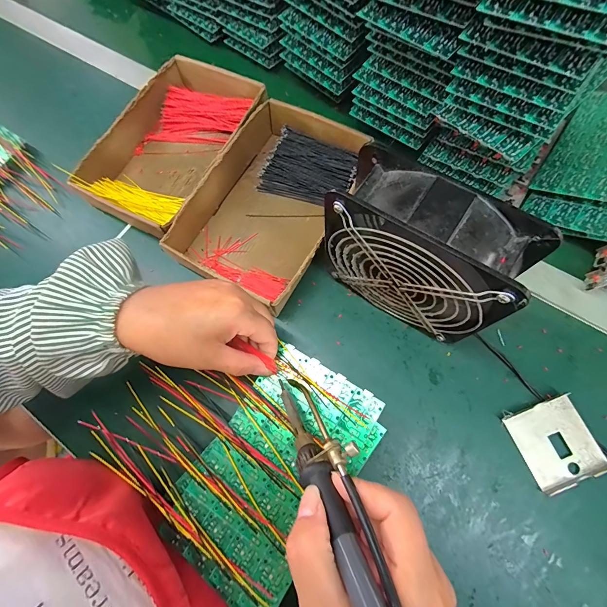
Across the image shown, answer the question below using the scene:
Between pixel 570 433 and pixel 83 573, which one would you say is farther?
pixel 570 433

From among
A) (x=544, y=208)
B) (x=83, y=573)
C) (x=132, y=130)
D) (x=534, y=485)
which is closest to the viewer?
(x=83, y=573)

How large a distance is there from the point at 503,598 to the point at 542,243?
28.8cm

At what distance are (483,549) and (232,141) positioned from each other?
480mm

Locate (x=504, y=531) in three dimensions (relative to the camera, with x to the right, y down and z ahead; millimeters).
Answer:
(175, 199, 280)

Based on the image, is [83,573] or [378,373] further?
[378,373]

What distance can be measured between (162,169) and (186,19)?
0.961 feet

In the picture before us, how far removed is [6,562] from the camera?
176mm

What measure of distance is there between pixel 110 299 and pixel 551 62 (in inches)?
15.00

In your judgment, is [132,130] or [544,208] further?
[132,130]

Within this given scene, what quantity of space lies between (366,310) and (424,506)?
0.19 metres

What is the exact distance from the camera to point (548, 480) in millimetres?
287

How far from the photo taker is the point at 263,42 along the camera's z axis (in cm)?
45.2

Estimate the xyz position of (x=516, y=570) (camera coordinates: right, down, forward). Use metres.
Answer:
(0.180, 0.226, 0.272)

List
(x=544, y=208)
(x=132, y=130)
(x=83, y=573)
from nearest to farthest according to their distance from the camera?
(x=83, y=573), (x=544, y=208), (x=132, y=130)

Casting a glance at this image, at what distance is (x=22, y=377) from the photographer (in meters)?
0.26

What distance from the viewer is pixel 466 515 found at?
285 mm

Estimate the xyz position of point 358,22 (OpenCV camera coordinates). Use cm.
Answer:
(6.1, -31.3, 35.8)

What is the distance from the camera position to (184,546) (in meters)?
0.24

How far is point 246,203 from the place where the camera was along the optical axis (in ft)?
1.31

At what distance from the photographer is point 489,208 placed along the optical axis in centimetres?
21.3

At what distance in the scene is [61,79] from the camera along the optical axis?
19.42 inches

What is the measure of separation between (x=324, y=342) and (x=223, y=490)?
0.535 feet
